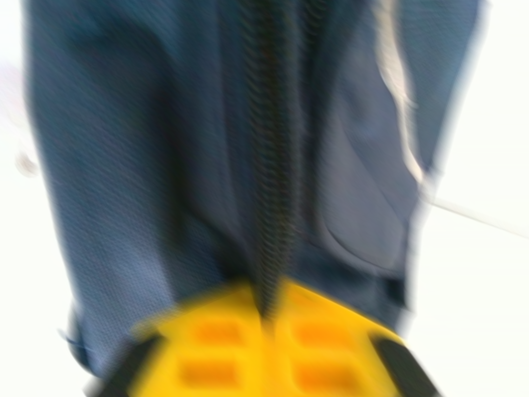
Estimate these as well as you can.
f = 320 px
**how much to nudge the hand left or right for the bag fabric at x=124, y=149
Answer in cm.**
3.0cm left

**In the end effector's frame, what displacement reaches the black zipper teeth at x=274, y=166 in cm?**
0.1cm right, then 4.7cm up, then 1.0cm back

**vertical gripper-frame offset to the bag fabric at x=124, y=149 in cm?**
4.8cm up

